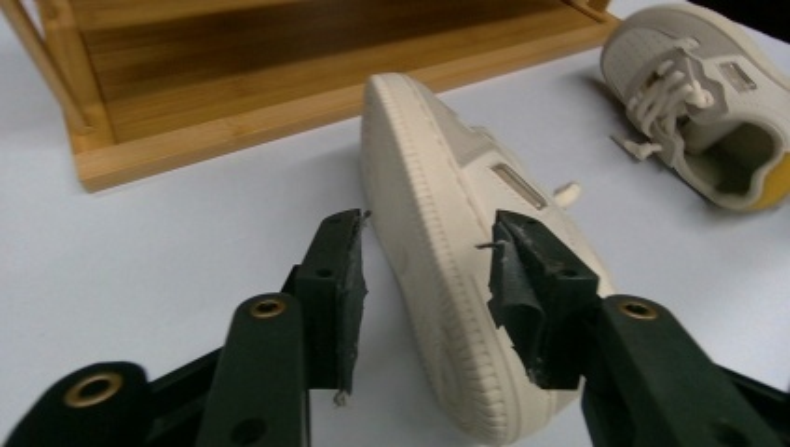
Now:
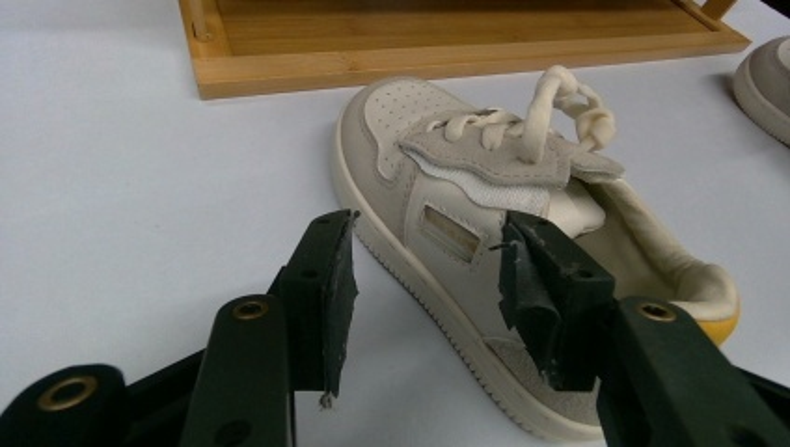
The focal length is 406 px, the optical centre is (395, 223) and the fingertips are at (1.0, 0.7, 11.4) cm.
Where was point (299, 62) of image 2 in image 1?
[182, 137]
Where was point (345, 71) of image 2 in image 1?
[230, 137]
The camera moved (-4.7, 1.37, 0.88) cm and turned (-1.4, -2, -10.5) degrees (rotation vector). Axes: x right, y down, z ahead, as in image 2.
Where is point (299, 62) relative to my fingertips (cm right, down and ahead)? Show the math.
In image 1: (182, 137)
Lens distortion: small
With the camera's turn undone = (182, 137) rotated by (1.4, 2, 10.5) degrees = (218, 92)
Disparity in x = 218 - 299 = -81 px
Pixels from centre = 218 - 395 = -177 px
Depth = (focal length · move right - pixels from centre · move ahead) / disparity = (406 · (-4.7) - (-177) · 0.88) / (-81) = (-1908.2 - (-155.76)) / (-81) = -1752.44 / (-81) = 21.6 cm
Right of the camera = (x - centre x) · depth / focal length = (299 - 395) · 21.6 / 406 = -5.1 cm
Down from the camera = (y - centre y) · depth / focal length = (62 - 223) · 21.6 / 406 = -8.6 cm
Offset = (right, down, depth) - fingertips = (-5.1, -8.6, 21.6) - (1.0, 0.7, 11.4) = (-6.1, -9.3, 10.2) cm
Would closing now pinch that exact spot? no
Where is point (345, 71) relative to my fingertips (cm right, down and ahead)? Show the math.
In image 1: (230, 137)
Lens distortion: small
With the camera's turn undone = (230, 137) rotated by (1.4, 2, 10.5) degrees = (264, 101)
Disparity in x = 264 - 345 = -81 px
Pixels from centre = 264 - 395 = -131 px
Depth = (focal length · move right - pixels from centre · move ahead) / disparity = (406 · (-4.7) - (-131) · 0.88) / (-81) = (-1908.2 - (-115.28)) / (-81) = -1792.92 / (-81) = 22.1 cm
Right of the camera = (x - centre x) · depth / focal length = (345 - 395) · 22.1 / 406 = -2.7 cm
Down from the camera = (y - centre y) · depth / focal length = (71 - 223) · 22.1 / 406 = -8.3 cm
Offset = (right, down, depth) - fingertips = (-2.7, -8.3, 22.1) - (1.0, 0.7, 11.4) = (-3.7, -9.0, 10.7) cm
Would closing now pinch that exact spot? no
